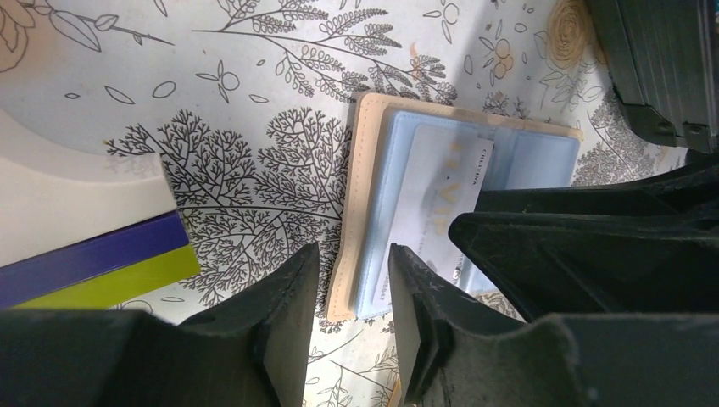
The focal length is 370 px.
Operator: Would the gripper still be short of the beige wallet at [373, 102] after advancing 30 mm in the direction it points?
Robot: Yes
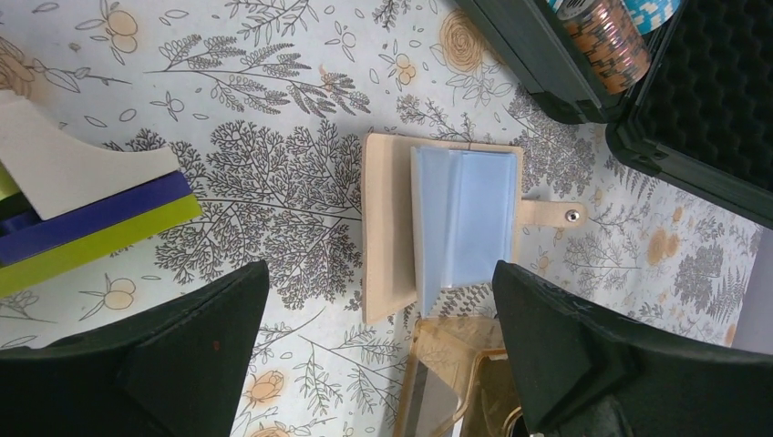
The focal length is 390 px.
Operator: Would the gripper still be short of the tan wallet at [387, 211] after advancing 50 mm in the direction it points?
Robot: Yes
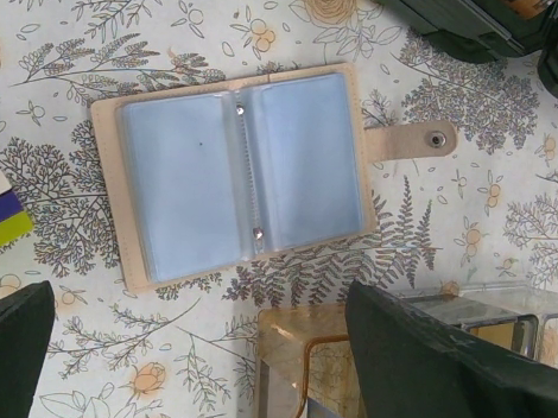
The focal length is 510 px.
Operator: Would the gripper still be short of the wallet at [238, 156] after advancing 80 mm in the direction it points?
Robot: Yes
